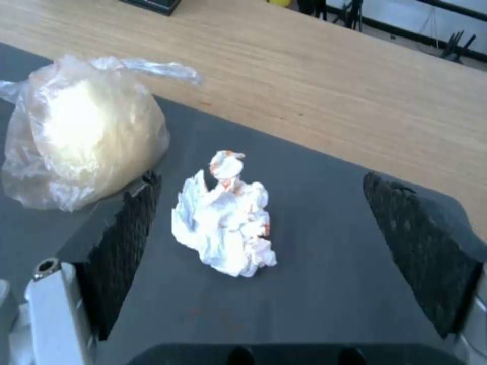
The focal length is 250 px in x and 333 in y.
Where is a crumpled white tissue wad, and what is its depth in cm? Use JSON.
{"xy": [225, 217], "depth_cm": 17.1}
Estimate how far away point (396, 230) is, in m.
0.101
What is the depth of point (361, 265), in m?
0.201
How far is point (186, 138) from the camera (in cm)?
23.3
